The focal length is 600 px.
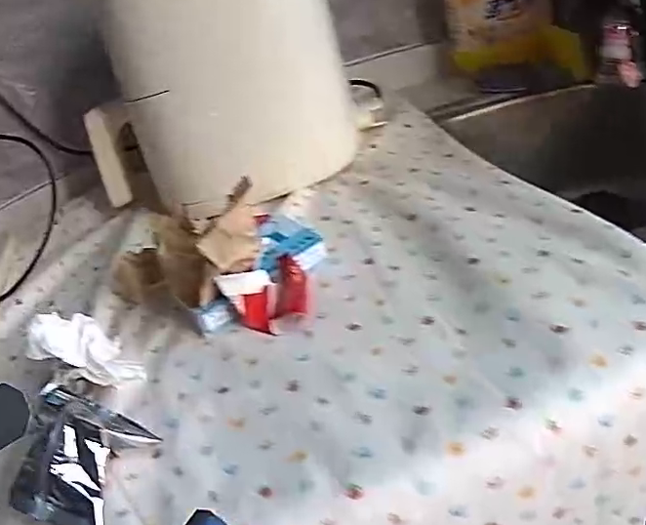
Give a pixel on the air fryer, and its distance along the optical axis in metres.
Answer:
[234,69], 0.486 metres

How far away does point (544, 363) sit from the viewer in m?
0.293

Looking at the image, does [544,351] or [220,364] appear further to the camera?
[220,364]

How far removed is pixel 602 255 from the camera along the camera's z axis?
0.348 m

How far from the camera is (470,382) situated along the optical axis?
0.301 m

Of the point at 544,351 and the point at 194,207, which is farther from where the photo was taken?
the point at 194,207

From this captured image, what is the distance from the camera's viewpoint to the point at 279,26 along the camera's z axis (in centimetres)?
48.0

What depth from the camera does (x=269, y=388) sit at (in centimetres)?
34.3

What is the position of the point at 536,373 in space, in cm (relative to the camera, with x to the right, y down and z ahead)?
(10.9, 5.6, 29.0)

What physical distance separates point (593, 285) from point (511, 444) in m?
0.120

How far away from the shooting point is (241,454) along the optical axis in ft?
1.009

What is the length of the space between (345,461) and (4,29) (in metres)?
0.662

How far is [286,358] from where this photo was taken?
0.361m

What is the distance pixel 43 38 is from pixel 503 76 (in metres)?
0.566

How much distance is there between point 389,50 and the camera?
2.492 feet

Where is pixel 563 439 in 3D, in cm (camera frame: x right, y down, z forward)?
(11.7, 8.6, 26.7)

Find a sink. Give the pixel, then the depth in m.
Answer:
(630, 158), 0.650 m

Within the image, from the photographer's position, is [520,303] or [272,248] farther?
[272,248]

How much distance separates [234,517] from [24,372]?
0.901 ft
